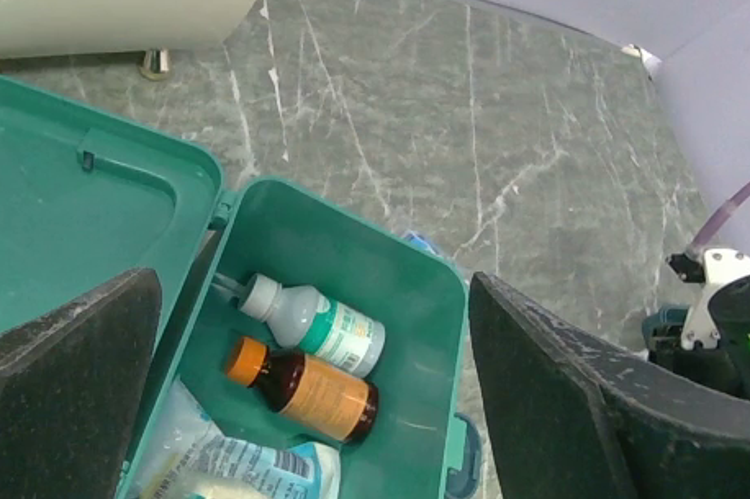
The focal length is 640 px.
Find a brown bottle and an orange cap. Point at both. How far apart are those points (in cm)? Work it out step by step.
Brown bottle: at (318, 396), depth ≈ 40.6 cm
Orange cap: at (246, 360), depth ≈ 40.2 cm
Difference in the image plane ≈ 5.1 cm
Depth difference = 40.6 − 40.2 = 0.4 cm
Total distance = √(difference in the image plane² + depth difference²) = √(5.1² + 0.4²) = 5.1 cm
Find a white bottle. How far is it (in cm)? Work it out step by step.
Position in the image: (311, 323)
Edges: (245, 294), (381, 351)
Span in the image = √((381 − 245)² + (351 − 294)²) = 147 px
True span ≈ 10.1 cm
Depth = focal length × true span ÷ span in the image = 640 × 10.1 ÷ 147 = 44.0 cm
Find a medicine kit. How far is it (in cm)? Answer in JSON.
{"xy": [23, 195], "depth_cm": 34.2}
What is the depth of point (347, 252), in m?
0.412
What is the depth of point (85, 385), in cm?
10.9
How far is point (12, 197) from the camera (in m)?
0.341
